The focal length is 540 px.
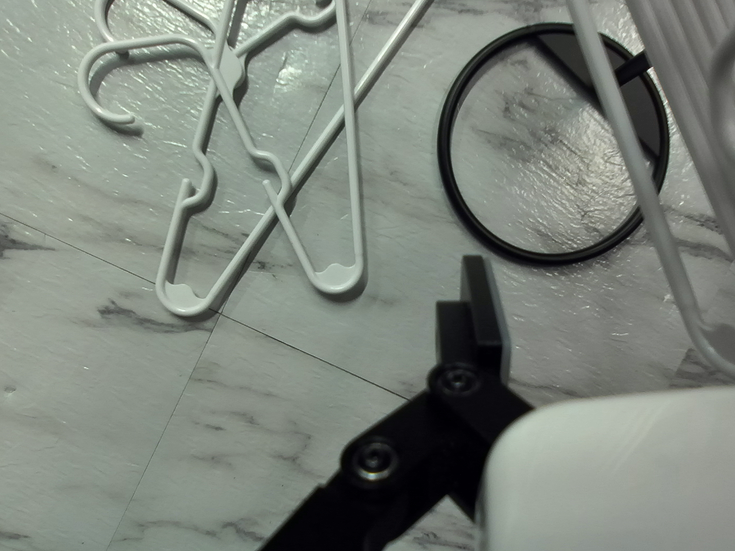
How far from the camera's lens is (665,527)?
58 millimetres

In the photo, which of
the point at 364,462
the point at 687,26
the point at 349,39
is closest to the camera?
the point at 364,462

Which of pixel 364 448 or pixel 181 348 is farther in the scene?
pixel 181 348

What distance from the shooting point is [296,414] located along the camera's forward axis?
1.234ft

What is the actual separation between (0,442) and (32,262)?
0.121m

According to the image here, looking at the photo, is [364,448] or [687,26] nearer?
[364,448]

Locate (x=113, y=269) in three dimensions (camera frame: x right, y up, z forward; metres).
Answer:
(-0.163, 0.004, 0.365)

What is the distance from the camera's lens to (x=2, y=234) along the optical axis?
36.2 cm

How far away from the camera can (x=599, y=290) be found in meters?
0.373

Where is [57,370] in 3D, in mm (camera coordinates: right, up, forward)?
(-200, -62, 371)

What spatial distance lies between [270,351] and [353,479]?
289mm

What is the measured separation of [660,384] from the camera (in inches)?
14.96

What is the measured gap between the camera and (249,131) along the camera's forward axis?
0.360 m

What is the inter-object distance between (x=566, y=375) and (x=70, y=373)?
0.336m

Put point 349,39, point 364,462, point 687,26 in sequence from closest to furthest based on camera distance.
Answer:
point 364,462, point 687,26, point 349,39

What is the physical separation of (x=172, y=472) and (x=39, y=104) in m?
0.251

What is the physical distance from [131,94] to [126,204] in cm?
7.0

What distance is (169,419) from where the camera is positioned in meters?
0.375

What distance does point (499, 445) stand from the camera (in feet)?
0.245

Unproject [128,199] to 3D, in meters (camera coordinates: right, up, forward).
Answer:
(-0.152, 0.048, 0.362)

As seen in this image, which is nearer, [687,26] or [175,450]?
[687,26]

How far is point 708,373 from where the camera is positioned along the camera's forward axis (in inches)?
14.97

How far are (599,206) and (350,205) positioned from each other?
173mm
